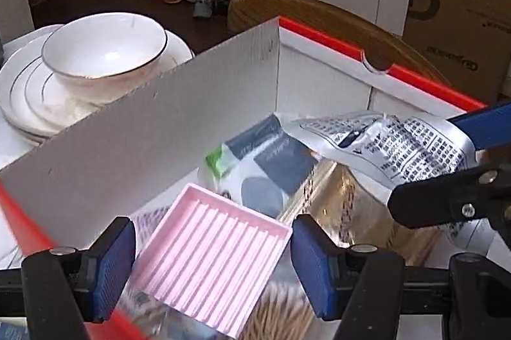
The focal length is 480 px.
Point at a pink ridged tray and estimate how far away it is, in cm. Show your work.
Location: (209, 260)
Endpoints: (155, 230), (265, 284)
Size in the image = sqrt((265 - 155)^2 + (284 - 230)^2) = 123 px
Real size: about 4.1 cm
Depth = focal length * real size / size in the image = 480 * 4.1 / 123 = 16.0 cm
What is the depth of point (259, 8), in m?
0.66
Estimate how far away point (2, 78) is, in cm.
45.0
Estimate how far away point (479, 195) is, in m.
0.14
